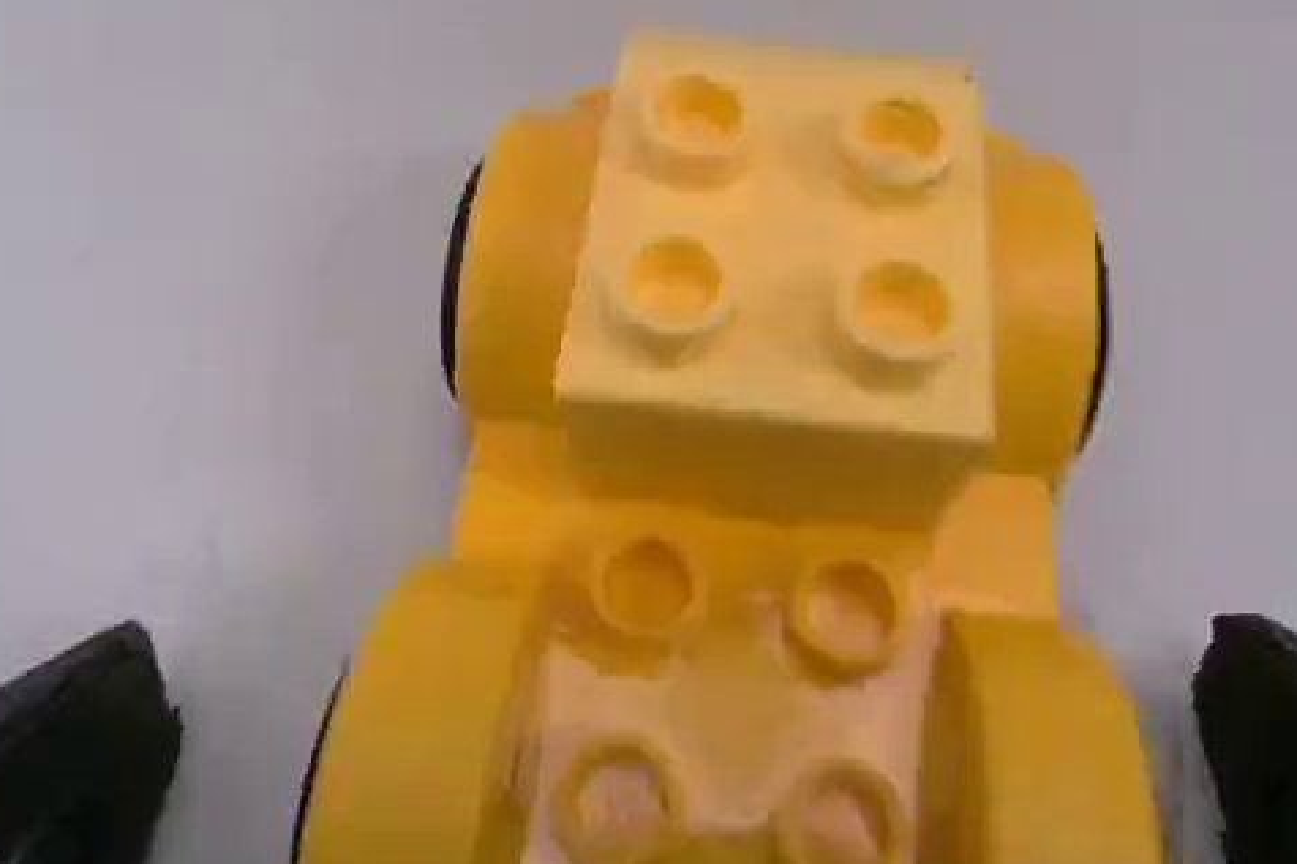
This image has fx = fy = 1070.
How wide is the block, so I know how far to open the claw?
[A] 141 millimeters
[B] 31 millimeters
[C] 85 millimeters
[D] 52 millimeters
B
